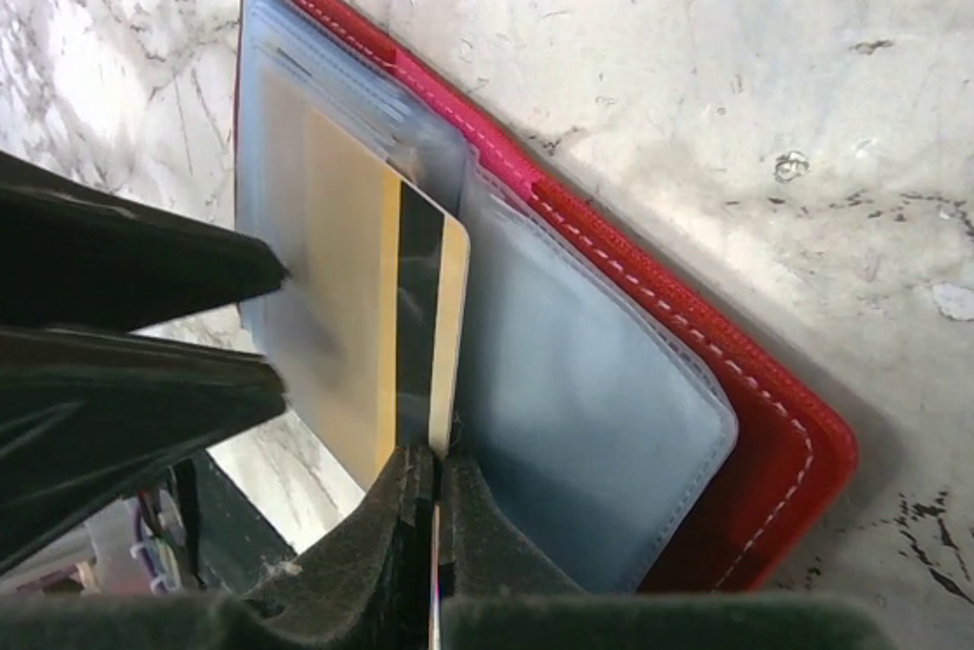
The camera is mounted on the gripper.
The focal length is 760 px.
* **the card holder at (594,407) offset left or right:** Right: 2.4 centimetres.
